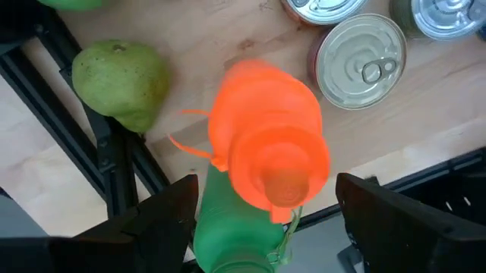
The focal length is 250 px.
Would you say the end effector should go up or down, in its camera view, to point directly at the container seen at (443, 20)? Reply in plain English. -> Go up to aim at the container seen at (443, 20).
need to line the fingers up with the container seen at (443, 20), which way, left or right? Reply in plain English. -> The container seen at (443, 20)? right.
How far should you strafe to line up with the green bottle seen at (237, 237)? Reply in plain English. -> My estimate is 1.6 centimetres to the left.
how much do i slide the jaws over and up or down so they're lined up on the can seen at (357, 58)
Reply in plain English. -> I'd say 9.6 centimetres to the right and 4.8 centimetres up.
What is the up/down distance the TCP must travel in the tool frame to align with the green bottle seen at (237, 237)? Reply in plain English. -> Shift 7.1 centimetres down to line up.
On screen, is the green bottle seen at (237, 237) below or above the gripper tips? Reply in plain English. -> In the picture, the green bottle seen at (237, 237) is below the gripper tips.
